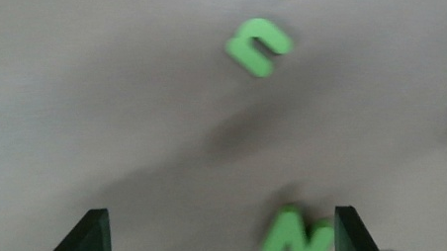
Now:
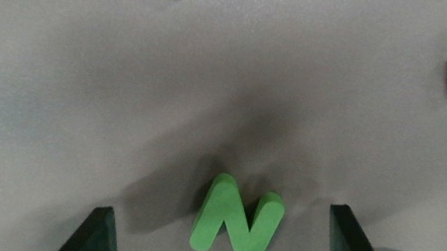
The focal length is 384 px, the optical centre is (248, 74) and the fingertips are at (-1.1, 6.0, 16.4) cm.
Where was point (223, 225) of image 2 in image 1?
[285, 244]
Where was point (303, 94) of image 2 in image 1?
[349, 147]
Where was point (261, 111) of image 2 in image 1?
[317, 159]
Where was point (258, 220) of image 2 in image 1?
[313, 241]
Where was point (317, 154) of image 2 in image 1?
[359, 192]
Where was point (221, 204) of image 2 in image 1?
[283, 227]
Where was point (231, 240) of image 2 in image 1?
out of view
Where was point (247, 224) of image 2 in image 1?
[305, 243]
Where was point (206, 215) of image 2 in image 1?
[272, 236]
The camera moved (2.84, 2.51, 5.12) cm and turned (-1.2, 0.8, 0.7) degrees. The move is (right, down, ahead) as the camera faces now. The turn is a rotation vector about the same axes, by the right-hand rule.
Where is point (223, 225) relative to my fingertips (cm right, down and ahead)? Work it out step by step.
Match in image 1: (285, 244)
Lens distortion: small
Corrected for the turn = (285, 244) rotated by (1.2, -0.8, -0.7) degrees = (281, 234)
Disparity in x = 281 - 223 = 58 px
Pixels from centre = 281 - 248 = 33 px
Depth = (focal length × move right - pixels from centre × move ahead) / disparity = (384 × 2.84 - 33 × 5.12) / 58 = (1090.56 - 168.96) / 58 = 921.6 / 58 = 15.9 cm
Right of the camera = (x - centre x) × depth / focal length = (223 - 248) × 15.9 / 384 = -1.0 cm
Down from the camera = (y - centre y) × depth / focal length = (225 - 74) × 15.9 / 384 = 6.3 cm
From the fingertips = (right, down, depth) - fingertips = (-1.0, 6.3, 15.9) - (-1.1, 6.0, 16.4) = (0.1, 0.3, -0.5) cm
Is that point where the fingertips would close? yes
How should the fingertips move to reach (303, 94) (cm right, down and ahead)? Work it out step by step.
Match in image 1: (349, 147)
Lens distortion: small
Corrected for the turn = (349, 147) rotated by (1.2, -0.8, -0.7) degrees = (344, 137)
Disparity in y = 137 - 94 = 43 px
Pixels from centre = 137 - 74 = 63 px
Depth = (focal length × move down - pixels from centre × move ahead) / disparity = (384 × 2.51 - 63 × 5.12) / 43 = (963.84 - 322.56) / 43 = 641.28 / 43 = 14.9 cm
Right of the camera = (x - centre x) × depth / focal length = (303 - 248) × 14.9 / 384 = 2.1 cm
Down from the camera = (y - centre y) × depth / focal length = (94 - 74) × 14.9 / 384 = 0.8 cm
From the fingertips = (right, down, depth) - fingertips = (2.1, 0.8, 14.9) - (-1.1, 6.0, 16.4) = (3.2, -5.2, -1.5) cm
Is that point where the fingertips would close? no
